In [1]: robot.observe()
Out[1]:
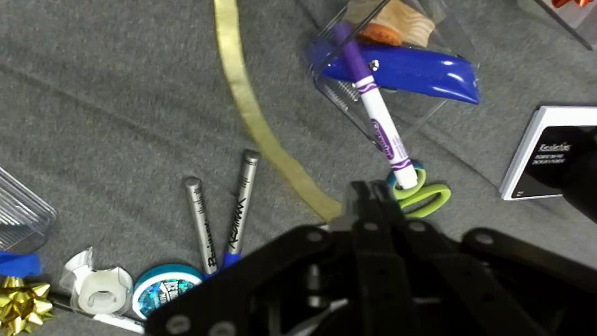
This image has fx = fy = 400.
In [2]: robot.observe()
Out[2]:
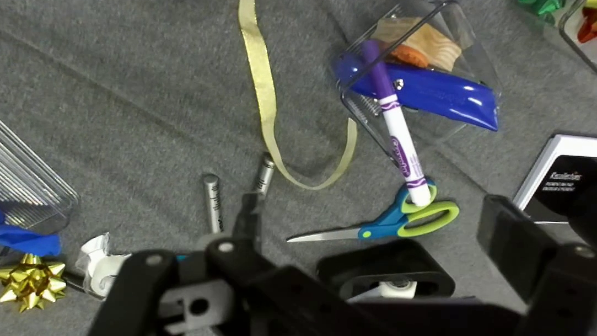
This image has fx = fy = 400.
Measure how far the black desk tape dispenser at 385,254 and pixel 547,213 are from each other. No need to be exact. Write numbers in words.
two hundred sixteen millimetres
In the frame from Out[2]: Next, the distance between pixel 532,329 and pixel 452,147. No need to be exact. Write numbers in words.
three hundred eighty-four millimetres
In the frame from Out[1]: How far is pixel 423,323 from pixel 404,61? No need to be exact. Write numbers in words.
two hundred fifty-two millimetres
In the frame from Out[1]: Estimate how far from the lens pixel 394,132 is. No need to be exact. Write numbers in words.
three hundred twelve millimetres
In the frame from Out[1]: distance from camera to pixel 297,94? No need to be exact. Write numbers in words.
three hundred sixty-seven millimetres
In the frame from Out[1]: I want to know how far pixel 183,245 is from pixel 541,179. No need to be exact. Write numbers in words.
four hundred thirty-three millimetres
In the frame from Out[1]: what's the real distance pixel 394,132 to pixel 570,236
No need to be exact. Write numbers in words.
four hundred fifty-three millimetres
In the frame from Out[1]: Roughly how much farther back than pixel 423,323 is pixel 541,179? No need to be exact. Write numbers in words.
four hundred fourteen millimetres
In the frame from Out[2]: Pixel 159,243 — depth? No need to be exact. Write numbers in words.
four hundred thirty-one millimetres
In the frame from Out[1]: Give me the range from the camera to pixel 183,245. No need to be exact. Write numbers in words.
four hundred twenty-five millimetres
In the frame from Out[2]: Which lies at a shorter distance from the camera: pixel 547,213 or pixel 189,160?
pixel 189,160
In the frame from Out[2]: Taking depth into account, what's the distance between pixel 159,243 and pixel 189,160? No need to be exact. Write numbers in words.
one hundred eight millimetres
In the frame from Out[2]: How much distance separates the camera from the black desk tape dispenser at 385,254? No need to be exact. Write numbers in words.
five hundred millimetres
